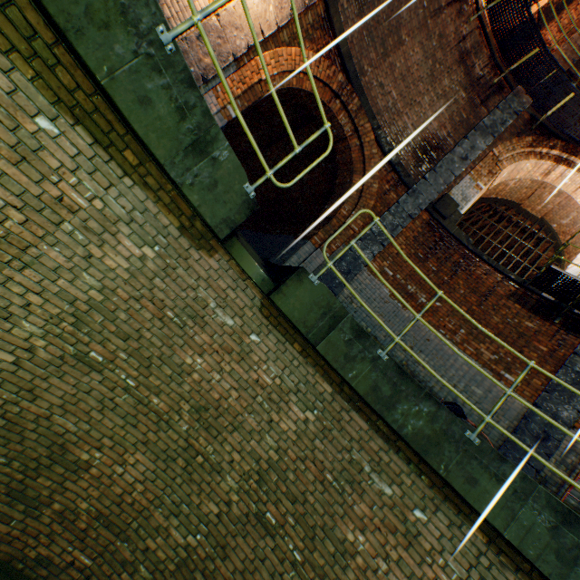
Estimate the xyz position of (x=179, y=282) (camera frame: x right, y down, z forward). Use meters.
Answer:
(-1.37, -0.10, 3.61)

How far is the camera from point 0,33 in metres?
1.93

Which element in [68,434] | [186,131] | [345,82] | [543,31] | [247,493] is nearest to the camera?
[186,131]

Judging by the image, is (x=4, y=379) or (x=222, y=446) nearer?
(x=4, y=379)

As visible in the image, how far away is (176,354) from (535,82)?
12.3m

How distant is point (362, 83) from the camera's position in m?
7.41

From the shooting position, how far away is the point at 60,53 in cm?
217

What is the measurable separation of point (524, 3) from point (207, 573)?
551 inches

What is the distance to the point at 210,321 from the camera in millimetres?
3895

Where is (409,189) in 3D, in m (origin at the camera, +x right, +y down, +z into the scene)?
(3.32, -2.79, 8.09)

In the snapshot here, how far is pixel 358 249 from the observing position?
4094 millimetres

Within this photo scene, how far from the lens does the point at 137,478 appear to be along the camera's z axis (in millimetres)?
3779

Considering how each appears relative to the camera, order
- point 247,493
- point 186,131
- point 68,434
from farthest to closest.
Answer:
point 247,493
point 68,434
point 186,131

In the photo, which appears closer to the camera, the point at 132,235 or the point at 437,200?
the point at 132,235

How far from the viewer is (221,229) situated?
333 cm

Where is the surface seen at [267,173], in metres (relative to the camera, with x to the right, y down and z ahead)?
(-0.26, -1.35, 3.36)

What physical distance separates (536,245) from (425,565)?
12975 mm

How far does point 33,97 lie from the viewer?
222 centimetres

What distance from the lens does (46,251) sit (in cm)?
280

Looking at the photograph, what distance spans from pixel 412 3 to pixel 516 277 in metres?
7.56

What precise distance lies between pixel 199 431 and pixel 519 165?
11484 mm

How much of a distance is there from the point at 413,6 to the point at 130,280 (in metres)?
9.65

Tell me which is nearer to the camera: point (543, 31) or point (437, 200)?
point (437, 200)
